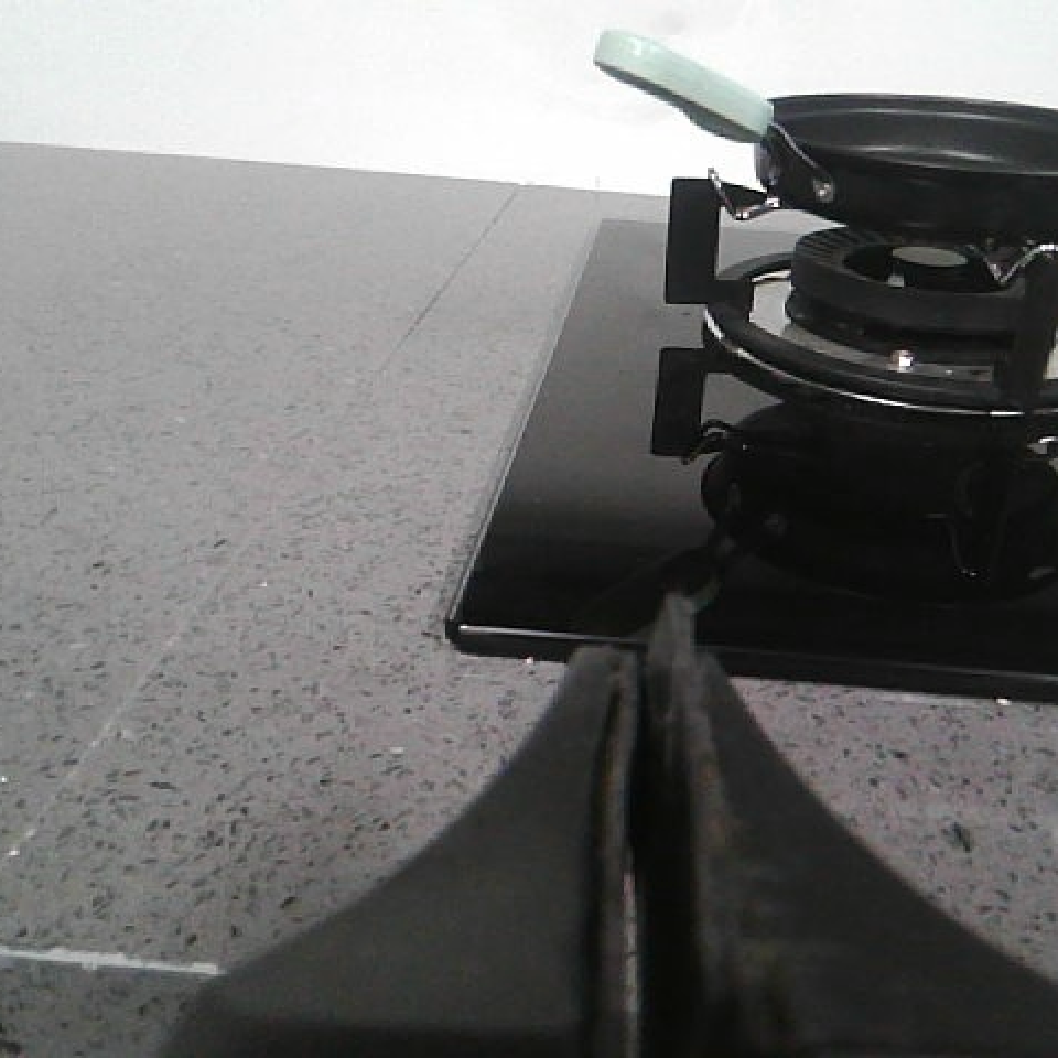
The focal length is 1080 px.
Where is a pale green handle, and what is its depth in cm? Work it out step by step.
Location: (726, 109)
Opposite edges: (597, 43), (765, 127)
Size in pixels = √((765 − 597)² + (127 − 43)²) = 188 px
True size ≈ 6.3 cm
Depth = focal length × true size / size in pixels = 1080 × 6.3 / 188 = 36.2 cm
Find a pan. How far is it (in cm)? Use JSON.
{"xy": [922, 166], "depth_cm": 34.9}
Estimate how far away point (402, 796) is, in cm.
20.5
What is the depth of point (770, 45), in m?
0.663
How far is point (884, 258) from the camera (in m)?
0.444
